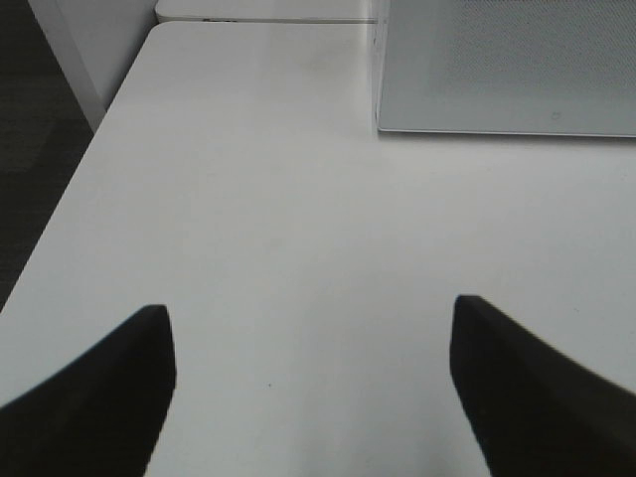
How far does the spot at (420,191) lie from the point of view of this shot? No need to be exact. 48 centimeters.
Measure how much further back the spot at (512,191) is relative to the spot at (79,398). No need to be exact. 39 centimeters.
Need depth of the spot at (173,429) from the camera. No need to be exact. 34 centimeters.
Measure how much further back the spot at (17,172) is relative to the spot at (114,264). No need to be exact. 110 centimeters.
